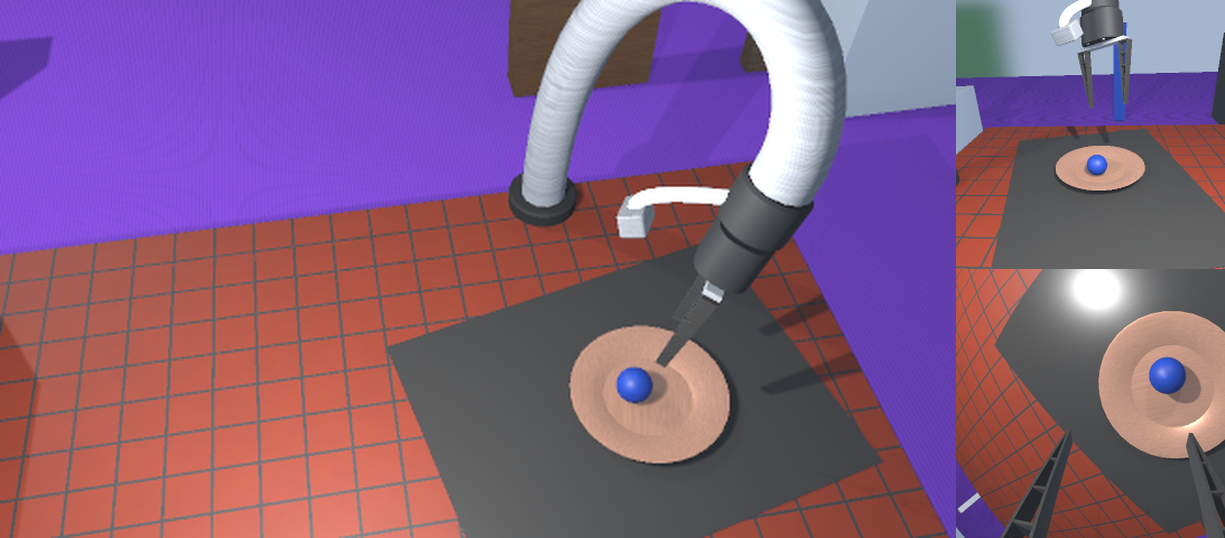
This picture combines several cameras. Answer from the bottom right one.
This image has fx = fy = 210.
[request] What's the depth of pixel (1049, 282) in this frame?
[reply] Estimated at 267 mm.
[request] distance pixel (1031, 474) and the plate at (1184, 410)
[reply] I'd say 304 mm.
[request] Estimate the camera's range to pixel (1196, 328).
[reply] Maybe 195 mm.
